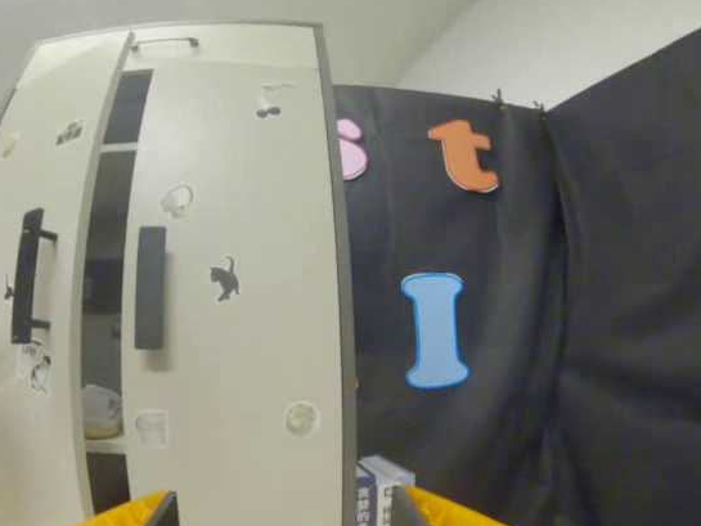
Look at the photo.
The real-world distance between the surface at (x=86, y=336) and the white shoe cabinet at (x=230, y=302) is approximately 16 inches.
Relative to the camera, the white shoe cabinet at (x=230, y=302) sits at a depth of 18 inches.
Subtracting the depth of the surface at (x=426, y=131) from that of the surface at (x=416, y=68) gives 43 inches.
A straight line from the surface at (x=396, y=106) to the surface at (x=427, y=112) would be 4 inches long.
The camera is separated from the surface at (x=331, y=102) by 23 inches.
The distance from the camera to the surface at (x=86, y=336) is 25 inches.
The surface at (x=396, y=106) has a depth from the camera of 47 inches.
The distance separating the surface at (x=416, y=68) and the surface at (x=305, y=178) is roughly 85 inches.
